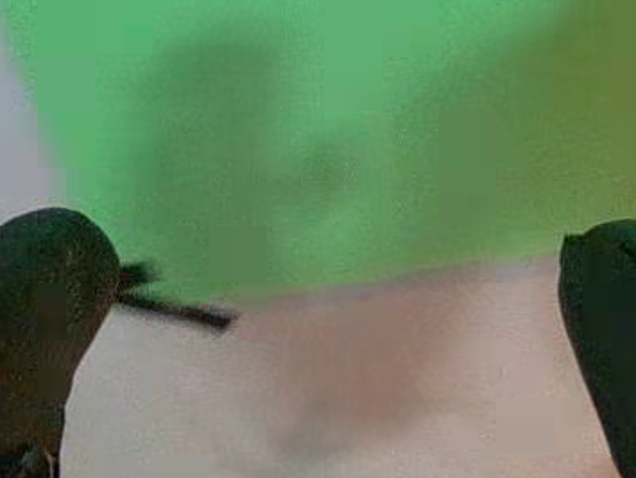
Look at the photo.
From the lens, the spot at 418,253 is about 37.0 centimeters away.
In the real scene, the spot at 214,79 and the spot at 617,439 are separated by 24.3 centimeters, point to point.
The spot at 434,425 is at a depth of 45.6 centimeters.
The depth of the spot at 214,79 is 29.9 centimeters.
Measured from the camera, the spot at 617,439 is 8.6 centimeters away.
